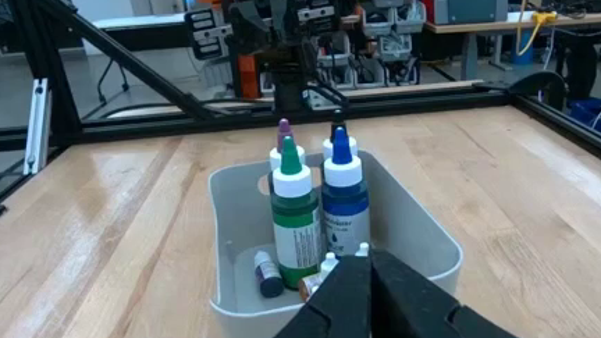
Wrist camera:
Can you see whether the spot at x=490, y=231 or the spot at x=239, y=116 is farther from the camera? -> The spot at x=239, y=116
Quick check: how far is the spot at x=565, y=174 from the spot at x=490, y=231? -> 6 inches
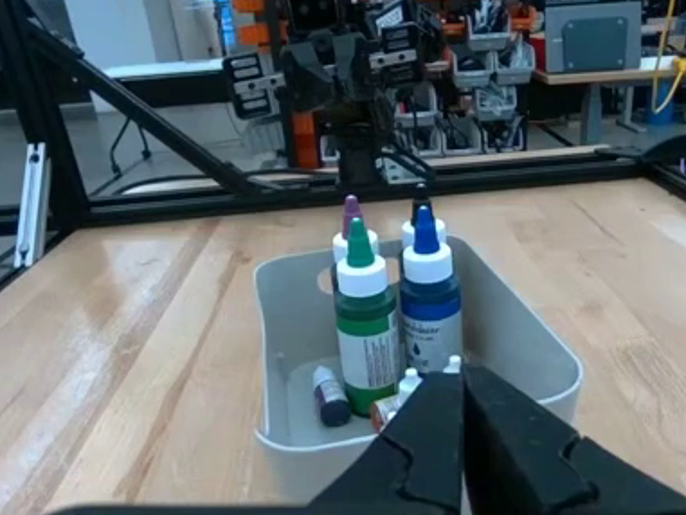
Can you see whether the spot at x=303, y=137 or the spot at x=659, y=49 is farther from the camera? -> The spot at x=303, y=137
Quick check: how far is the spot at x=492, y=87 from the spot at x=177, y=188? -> 64 inches
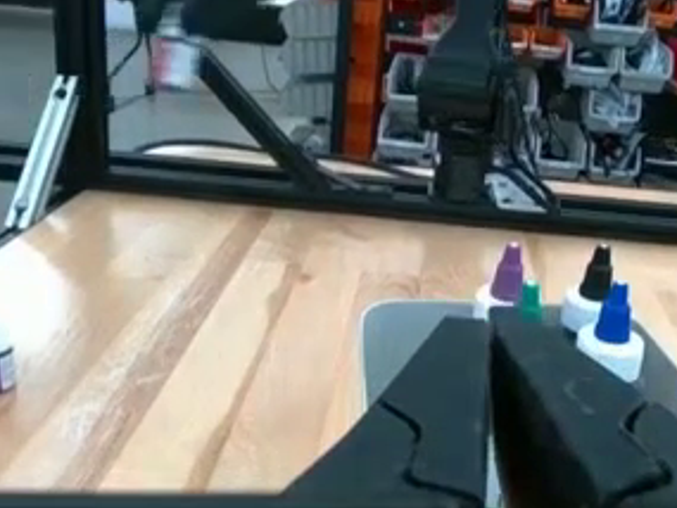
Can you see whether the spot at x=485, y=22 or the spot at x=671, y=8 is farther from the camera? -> The spot at x=671, y=8
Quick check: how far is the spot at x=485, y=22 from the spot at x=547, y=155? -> 67 inches
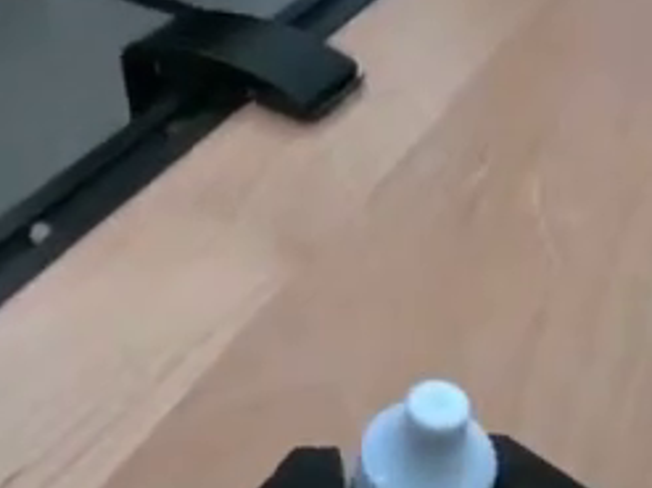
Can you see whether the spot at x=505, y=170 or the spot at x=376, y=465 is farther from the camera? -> The spot at x=505, y=170
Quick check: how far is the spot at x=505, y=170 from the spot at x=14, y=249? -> 4 inches
